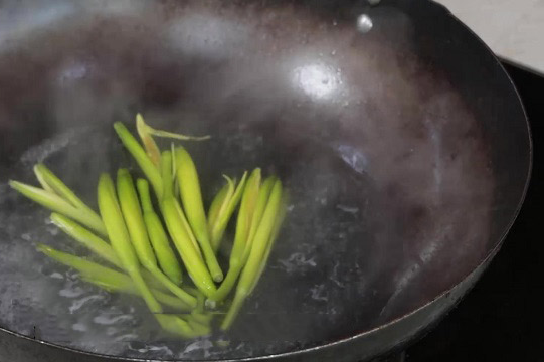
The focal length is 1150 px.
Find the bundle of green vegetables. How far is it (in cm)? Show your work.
Location: (178, 221)
Edges: (9, 183), (264, 261)
Apparent size = √((264 - 9)² + (261 - 183)²) = 267 px
Real size ≈ 14.0 cm
Depth = focal length · real size / apparent size = 1150 · 14.0 / 267 = 60.3 cm
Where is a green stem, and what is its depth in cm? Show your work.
Location: (108, 277)
Edges: (37, 248), (190, 309)
Apparent size = √((190 - 37)² + (309 - 248)²) = 165 px
Real size ≈ 8.3 cm
Depth = focal length · real size / apparent size = 1150 · 8.3 / 165 = 57.8 cm
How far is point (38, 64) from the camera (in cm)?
67.2
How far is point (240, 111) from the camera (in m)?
0.677
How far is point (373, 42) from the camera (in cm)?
65.8
